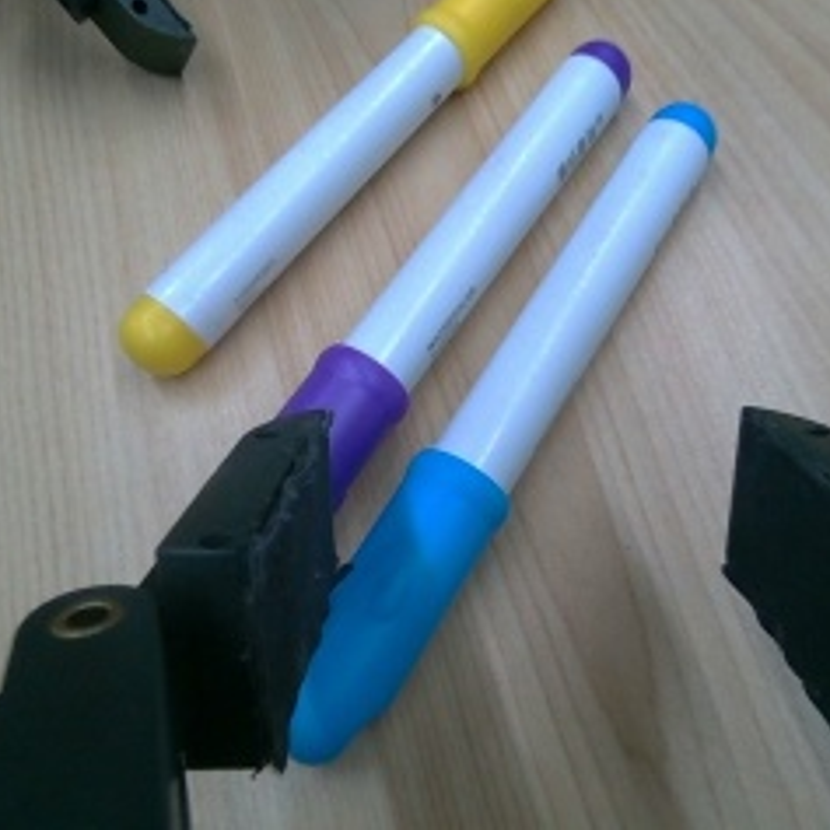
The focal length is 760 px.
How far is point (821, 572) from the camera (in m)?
0.078
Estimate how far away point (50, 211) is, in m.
0.161
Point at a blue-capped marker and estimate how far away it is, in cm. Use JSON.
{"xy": [446, 513], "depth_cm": 11.4}
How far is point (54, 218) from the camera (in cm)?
16.0
